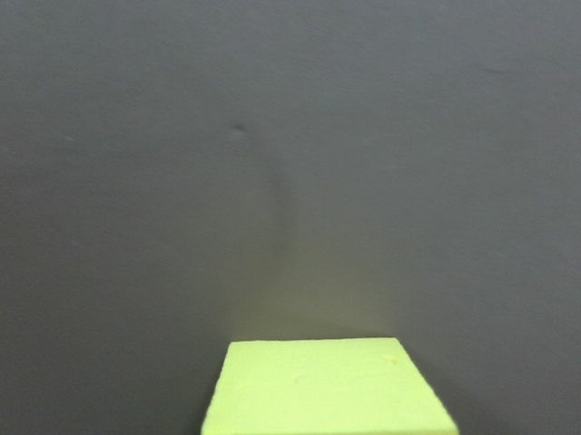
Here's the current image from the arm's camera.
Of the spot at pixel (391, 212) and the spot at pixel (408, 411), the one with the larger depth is the spot at pixel (391, 212).
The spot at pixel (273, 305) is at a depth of 16 cm.
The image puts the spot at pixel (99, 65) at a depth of 15 cm.
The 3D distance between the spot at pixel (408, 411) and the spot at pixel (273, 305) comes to 7 cm.
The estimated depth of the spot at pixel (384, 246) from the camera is 16 cm.
